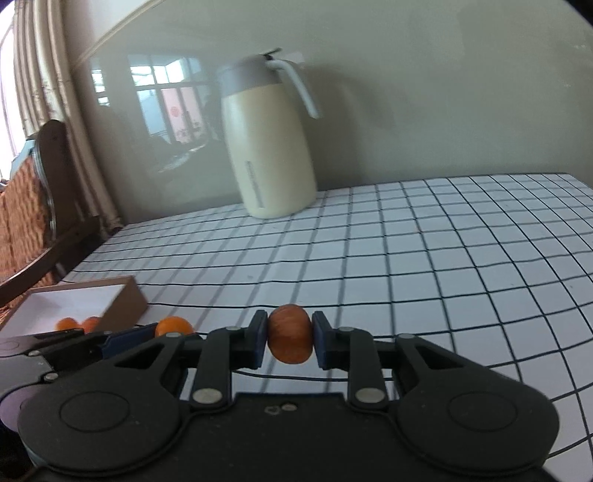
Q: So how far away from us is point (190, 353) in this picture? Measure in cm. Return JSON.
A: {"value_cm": 8.5}
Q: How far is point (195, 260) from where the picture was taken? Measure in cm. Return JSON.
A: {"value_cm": 39.5}
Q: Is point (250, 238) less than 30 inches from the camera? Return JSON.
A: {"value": true}
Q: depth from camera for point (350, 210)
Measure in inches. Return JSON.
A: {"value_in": 16.3}
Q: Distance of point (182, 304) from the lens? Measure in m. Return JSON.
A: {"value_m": 0.303}
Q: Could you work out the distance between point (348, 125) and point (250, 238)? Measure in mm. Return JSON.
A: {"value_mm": 281}
